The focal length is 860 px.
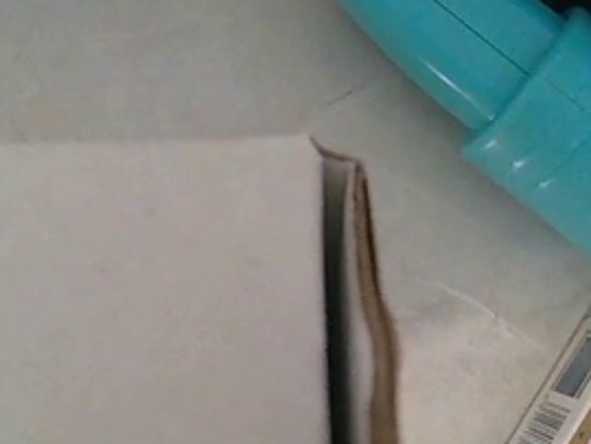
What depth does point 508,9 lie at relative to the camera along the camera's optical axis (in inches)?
5.72

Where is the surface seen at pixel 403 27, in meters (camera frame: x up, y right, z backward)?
(0.032, 0.018, -0.148)

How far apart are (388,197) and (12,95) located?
2.80 inches

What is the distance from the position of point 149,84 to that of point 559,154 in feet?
0.241

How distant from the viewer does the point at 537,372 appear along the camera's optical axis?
0.171m

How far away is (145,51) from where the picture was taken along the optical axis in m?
0.161

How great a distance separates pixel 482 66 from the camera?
0.479 ft

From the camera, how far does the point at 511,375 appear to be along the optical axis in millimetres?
170

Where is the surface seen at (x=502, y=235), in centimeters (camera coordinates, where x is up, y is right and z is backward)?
(-0.3, 4.1, -17.1)

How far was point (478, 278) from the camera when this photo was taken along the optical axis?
0.169 metres

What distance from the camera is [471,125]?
0.510 feet

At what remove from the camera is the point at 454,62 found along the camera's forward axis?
0.147 meters

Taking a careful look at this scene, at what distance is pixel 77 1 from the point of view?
16.0cm

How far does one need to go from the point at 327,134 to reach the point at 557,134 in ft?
0.142

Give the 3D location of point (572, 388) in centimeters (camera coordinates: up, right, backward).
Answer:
(-3.2, 5.3, -16.0)
